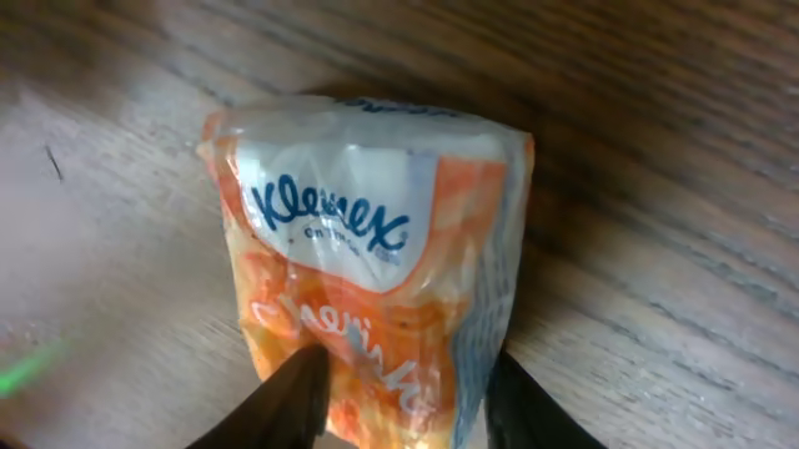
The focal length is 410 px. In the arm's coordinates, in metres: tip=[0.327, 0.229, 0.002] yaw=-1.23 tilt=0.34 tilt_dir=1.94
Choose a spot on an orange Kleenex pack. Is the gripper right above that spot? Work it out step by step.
Orange Kleenex pack: pixel (376, 186)
Going straight down, the gripper lands at: (395, 372)
Error right in the picture ≈ 0.002 m
Error up in the picture ≈ 0.050 m
Picture right, in the arm's axes = (cos(yaw), sin(yaw)) = (cos(-1.23), sin(-1.23)) = (0.334, -0.942)
Picture up, in the arm's axes = (-sin(yaw), cos(yaw)) = (0.942, 0.334)
Move = error right × picture right + error up × picture up = 0.002 × (0.334, -0.942) + 0.050 × (0.942, 0.334) = (0.048, 0.015) m
New position = tip + move = (0.327, 0.229) + (0.048, 0.015) = (0.375, 0.244) m
Length of the move = √(0.048² + 0.015²) = 0.050 m
Lined up (within 0.02 m)? 0.050 ≥ 0.02, so no
